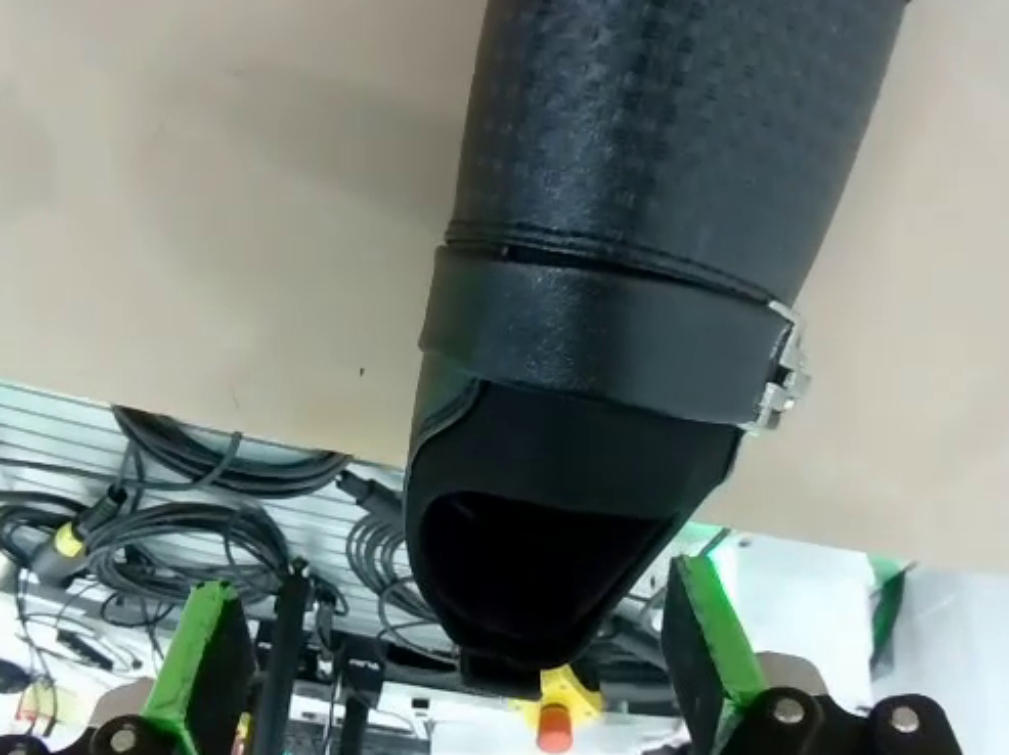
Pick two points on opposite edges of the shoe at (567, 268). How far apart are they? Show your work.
Real size ≈ 6.4 cm
Endpoints: (442, 243), (789, 314)
Size in pixels = √((789 - 442)² + (314 - 243)²) = 354 px
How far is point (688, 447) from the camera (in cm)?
12.4
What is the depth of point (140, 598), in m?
0.76
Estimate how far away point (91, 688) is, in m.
0.93
